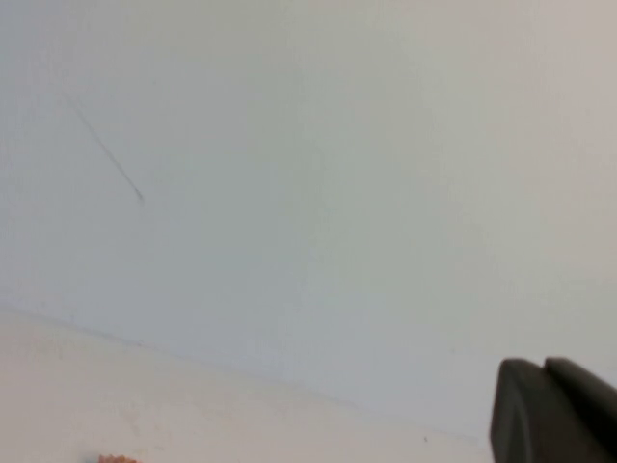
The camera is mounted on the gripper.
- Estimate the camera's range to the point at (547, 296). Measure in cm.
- about 66.2 cm
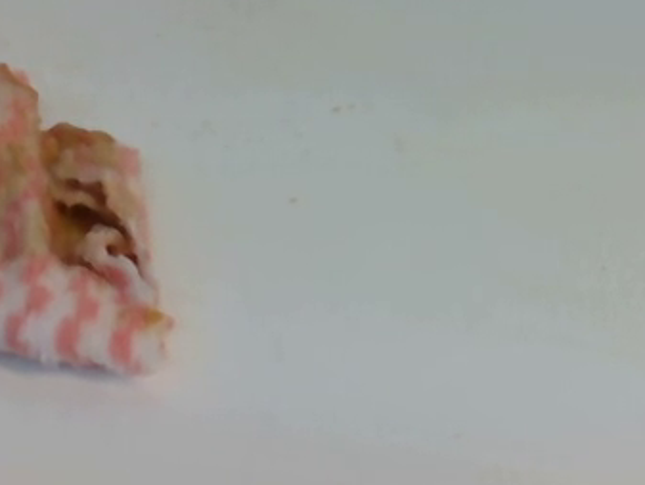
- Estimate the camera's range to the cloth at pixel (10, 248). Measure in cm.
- about 33.9 cm
